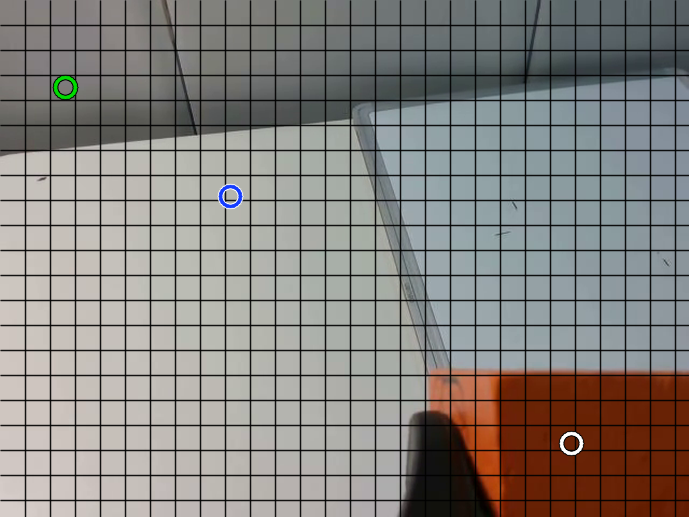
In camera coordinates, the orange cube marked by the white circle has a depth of 10 cm.
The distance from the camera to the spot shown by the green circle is 75 cm.
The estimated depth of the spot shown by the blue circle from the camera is 67 cm.
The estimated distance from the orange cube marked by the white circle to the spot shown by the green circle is 78 cm.
